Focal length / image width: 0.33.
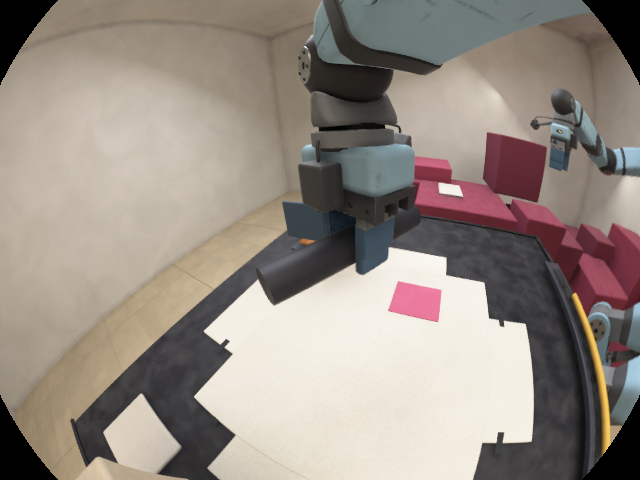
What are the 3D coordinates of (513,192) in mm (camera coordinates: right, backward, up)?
(1225, -941, 301)

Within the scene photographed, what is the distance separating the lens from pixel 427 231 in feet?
2.020

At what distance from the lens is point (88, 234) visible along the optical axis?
3.100ft

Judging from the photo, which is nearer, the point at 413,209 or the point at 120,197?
the point at 413,209

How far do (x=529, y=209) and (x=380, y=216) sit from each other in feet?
4.113

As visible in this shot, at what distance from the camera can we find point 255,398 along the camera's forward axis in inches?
9.71

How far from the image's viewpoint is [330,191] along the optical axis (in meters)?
0.153

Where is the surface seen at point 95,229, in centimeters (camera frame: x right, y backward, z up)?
(-173.4, -99.9, 8.1)

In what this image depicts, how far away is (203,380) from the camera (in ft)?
0.888

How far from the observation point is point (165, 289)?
54.87 inches

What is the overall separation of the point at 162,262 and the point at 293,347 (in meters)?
1.922

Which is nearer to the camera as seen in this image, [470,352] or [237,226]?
[470,352]

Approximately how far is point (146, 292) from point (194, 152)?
1368 millimetres

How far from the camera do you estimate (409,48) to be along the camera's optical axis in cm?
6.8

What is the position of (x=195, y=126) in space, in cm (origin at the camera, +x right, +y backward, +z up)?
(-121.4, -164.0, 110.6)

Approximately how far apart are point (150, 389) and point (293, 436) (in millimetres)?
277

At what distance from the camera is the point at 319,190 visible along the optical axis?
0.150 meters

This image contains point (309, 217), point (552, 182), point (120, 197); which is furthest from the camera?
point (552, 182)

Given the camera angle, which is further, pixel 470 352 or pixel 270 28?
pixel 270 28

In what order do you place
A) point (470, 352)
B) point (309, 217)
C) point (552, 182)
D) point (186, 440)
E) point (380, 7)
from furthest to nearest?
point (552, 182), point (309, 217), point (470, 352), point (186, 440), point (380, 7)

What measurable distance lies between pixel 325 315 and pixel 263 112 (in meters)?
2.782

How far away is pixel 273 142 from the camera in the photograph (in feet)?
8.787

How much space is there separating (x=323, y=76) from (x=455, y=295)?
0.443 meters
